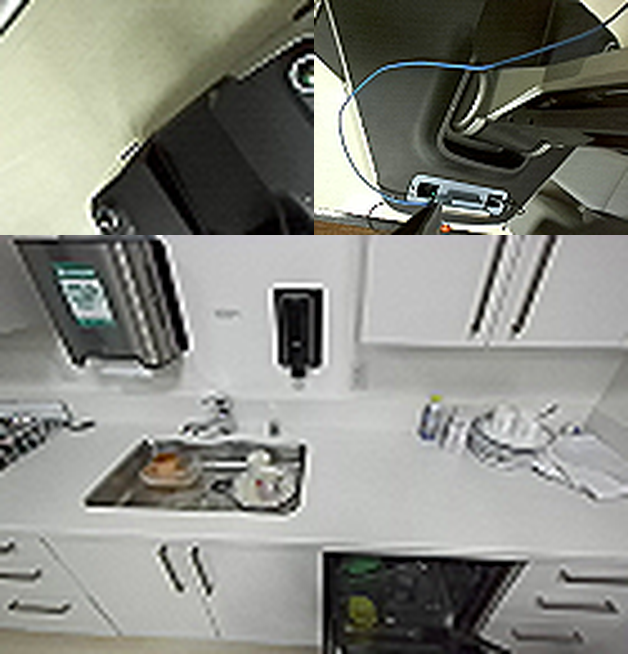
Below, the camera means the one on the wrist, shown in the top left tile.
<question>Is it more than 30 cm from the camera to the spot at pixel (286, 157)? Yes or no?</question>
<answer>yes</answer>
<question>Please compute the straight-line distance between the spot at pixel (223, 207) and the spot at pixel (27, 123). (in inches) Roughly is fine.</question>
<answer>Just about 34 in.</answer>
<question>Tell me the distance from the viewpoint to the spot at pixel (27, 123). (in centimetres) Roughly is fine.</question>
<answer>Approximately 134 cm.</answer>
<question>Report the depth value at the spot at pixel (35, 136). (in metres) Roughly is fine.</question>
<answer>1.34 m, roughly.</answer>
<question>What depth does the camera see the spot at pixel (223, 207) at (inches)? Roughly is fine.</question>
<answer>Maybe 28 in.</answer>
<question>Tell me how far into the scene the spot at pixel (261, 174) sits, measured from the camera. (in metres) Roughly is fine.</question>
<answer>0.62 m, roughly.</answer>
